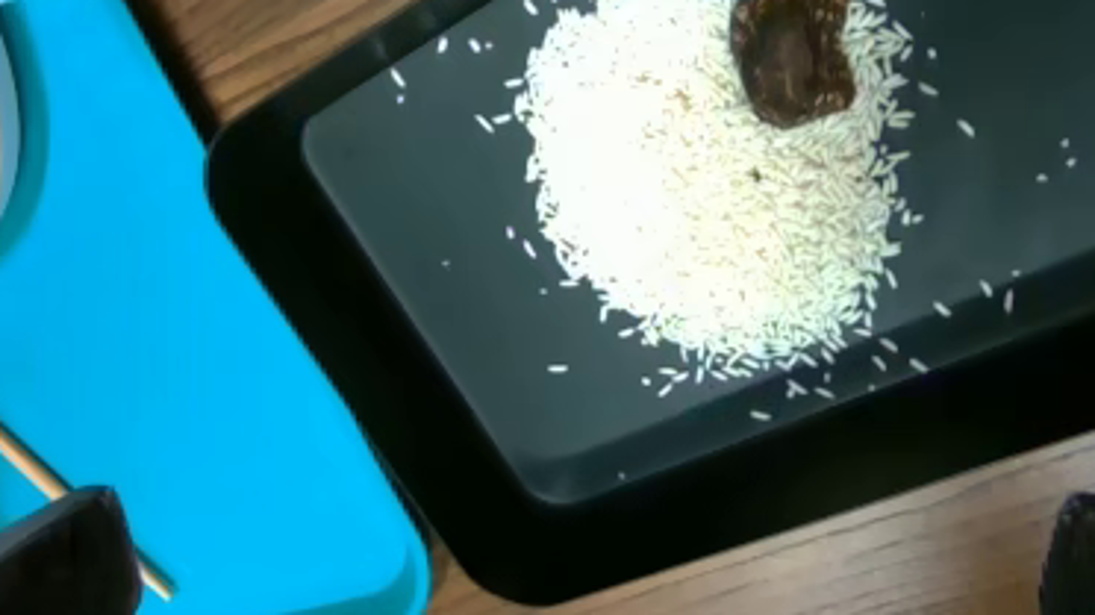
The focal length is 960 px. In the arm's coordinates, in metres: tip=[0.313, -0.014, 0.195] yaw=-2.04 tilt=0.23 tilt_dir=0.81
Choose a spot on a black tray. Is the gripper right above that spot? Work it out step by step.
Black tray: at (581, 481)
Going straight down, the gripper lands at: (737, 78)
Error right in the picture ≈ -0.046 m
Error up in the picture ≈ -0.150 m
Picture right, in the arm's axes = (cos(yaw), sin(yaw)) = (cos(-2.04), sin(-2.04)) = (-0.452, -0.892)
Picture up, in the arm's axes = (-sin(yaw), cos(yaw)) = (0.892, -0.452)
Move = error right · picture right + error up · picture up = -0.046 · (-0.452, -0.892) + (-0.150) · (0.892, -0.452) = (-0.113, 0.109) m
Target = tip + move = (0.313, -0.014) + (-0.113, 0.109) = (0.200, 0.095) m
Length of the move = √((-0.113)² + 0.109²) = 0.157 m
Lined up (within 0.02 m)? 0.157 ≥ 0.02, so no
